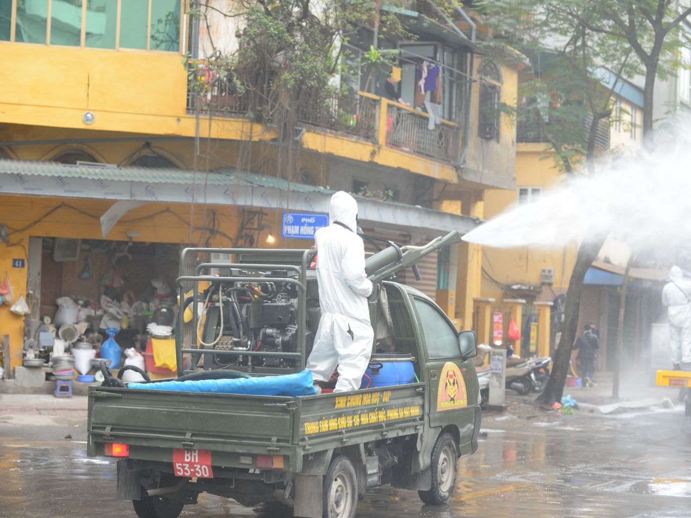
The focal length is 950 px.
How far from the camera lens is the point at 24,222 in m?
15.9

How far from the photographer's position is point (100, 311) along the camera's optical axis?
54.4 ft

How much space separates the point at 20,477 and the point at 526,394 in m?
13.8

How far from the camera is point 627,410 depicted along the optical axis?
19024 millimetres

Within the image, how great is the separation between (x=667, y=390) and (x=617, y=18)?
37.6 ft

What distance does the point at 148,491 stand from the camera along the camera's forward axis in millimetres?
6701

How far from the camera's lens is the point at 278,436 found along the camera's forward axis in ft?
19.4

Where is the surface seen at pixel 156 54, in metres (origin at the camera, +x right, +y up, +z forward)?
(-3.16, 3.44, 15.92)

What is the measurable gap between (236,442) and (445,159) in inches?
611

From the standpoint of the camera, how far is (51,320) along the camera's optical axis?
643 inches

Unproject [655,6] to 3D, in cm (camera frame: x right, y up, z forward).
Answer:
(543, 444, 1665)

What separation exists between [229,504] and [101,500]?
3.56ft

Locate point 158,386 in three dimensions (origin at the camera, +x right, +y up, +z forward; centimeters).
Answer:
(-130, -89, 660)

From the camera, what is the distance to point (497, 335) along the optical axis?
2457cm

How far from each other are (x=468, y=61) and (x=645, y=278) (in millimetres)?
11828

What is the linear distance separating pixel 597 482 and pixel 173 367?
27.3ft

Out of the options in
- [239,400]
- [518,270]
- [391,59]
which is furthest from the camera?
[518,270]

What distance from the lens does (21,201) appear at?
623 inches

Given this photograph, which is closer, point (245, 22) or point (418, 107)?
point (245, 22)

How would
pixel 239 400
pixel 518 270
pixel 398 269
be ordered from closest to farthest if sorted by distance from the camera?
1. pixel 239 400
2. pixel 398 269
3. pixel 518 270

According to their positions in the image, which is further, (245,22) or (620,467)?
(245,22)

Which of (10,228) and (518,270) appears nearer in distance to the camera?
(10,228)

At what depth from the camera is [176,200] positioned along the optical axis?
14473 millimetres
